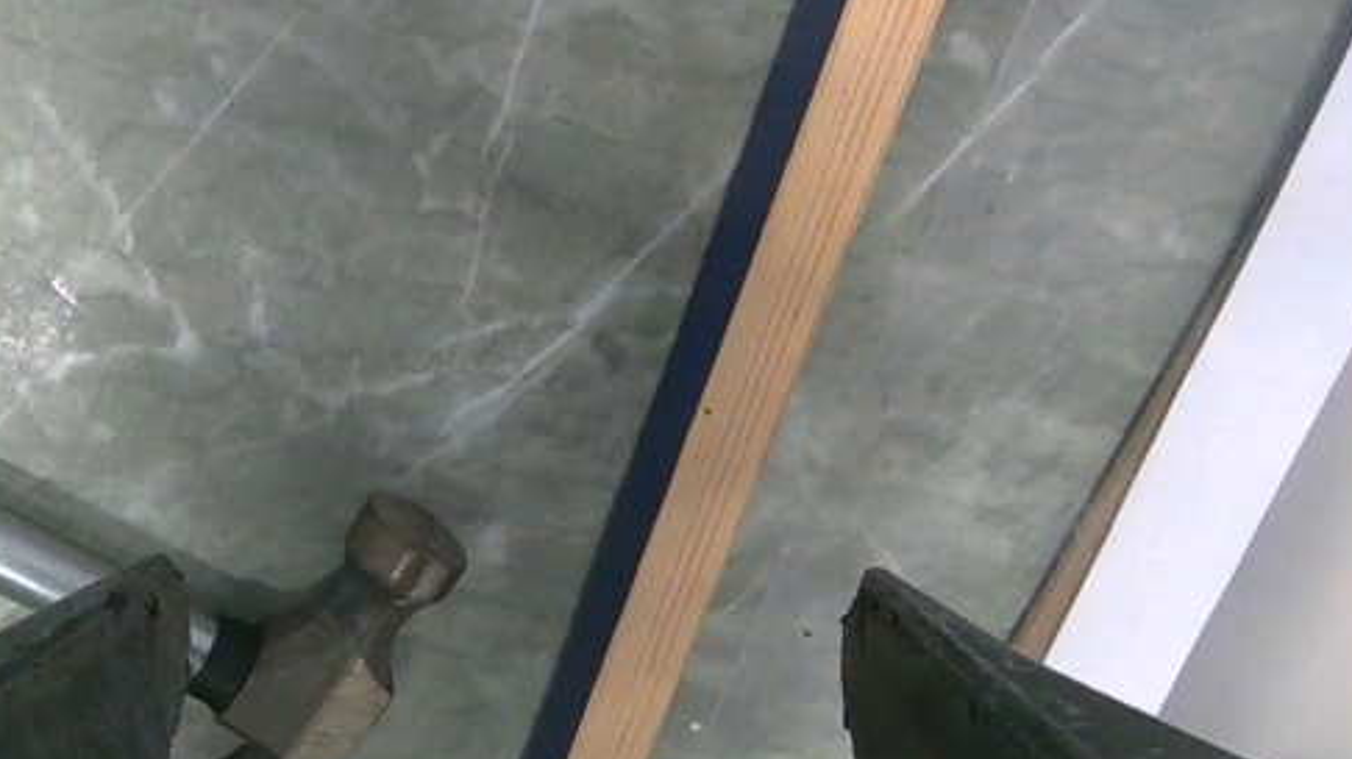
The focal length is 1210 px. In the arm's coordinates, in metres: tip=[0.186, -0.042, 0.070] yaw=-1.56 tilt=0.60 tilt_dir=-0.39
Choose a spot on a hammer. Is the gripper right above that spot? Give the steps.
Hammer: pixel (321, 646)
Going straight down, the gripper lands at: (435, 423)
Error right in the picture ≈ -0.022 m
Error up in the picture ≈ -0.034 m
Picture right, in the arm's axes = (cos(yaw), sin(yaw)) = (cos(-1.56), sin(-1.56)) = (0.011, -1.000)
Picture up, in the arm's axes = (-sin(yaw), cos(yaw)) = (1.000, 0.011)
Move = error right × picture right + error up × picture up = -0.022 × (0.011, -1.000) + (-0.034) × (1.000, 0.011) = (-0.034, 0.022) m
Target = tip + move = (0.186, -0.042) + (-0.034, 0.022) = (0.152, -0.020) m
Distance to move = √((-0.034)² + 0.022²) = 0.040 m
Lined up (within 0.02 m)? 0.040 ≥ 0.02, so no
